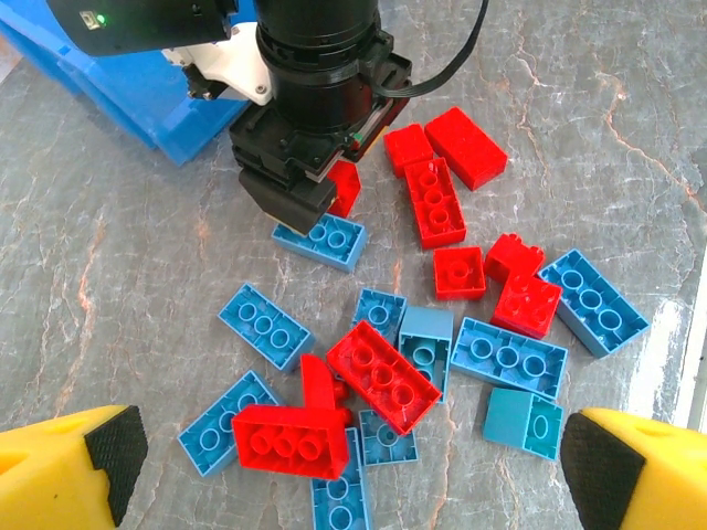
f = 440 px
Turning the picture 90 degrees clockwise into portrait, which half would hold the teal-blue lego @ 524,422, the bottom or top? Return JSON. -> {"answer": "bottom"}
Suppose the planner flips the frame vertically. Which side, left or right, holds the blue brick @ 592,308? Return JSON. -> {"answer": "right"}
